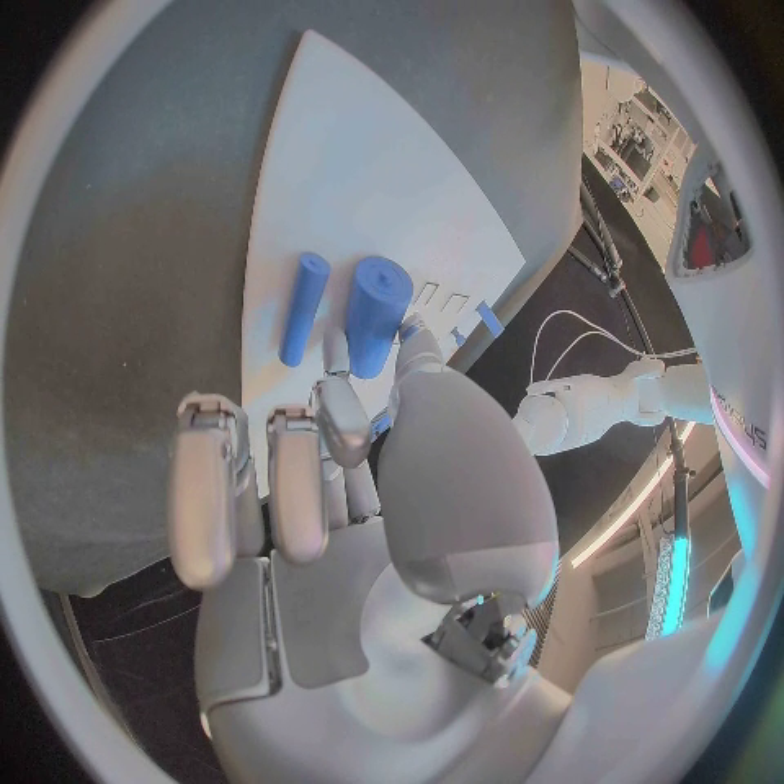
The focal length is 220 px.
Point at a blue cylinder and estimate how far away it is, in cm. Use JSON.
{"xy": [311, 273], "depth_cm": 8.4}
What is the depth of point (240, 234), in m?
0.07
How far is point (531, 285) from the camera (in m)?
0.48
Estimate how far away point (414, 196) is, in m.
0.10
